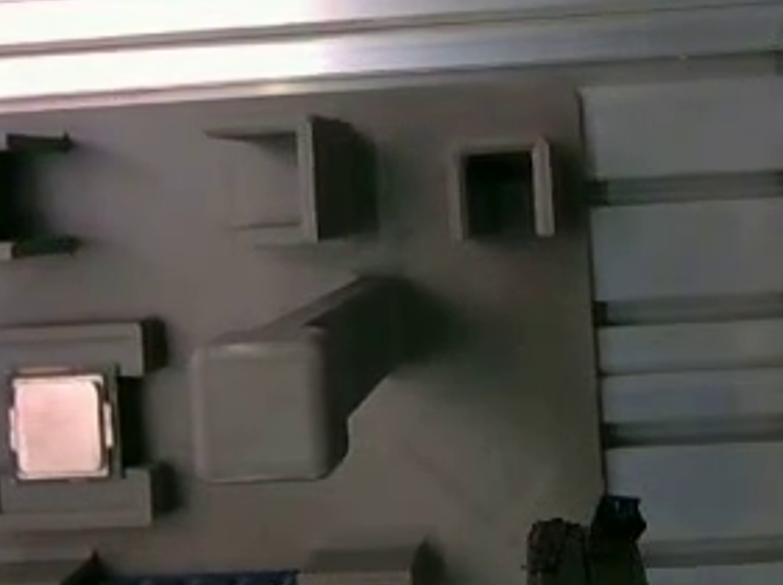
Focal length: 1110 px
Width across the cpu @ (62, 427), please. It's about 3.4 cm across.
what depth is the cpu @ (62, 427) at It's roughly 35.5 cm from the lens.
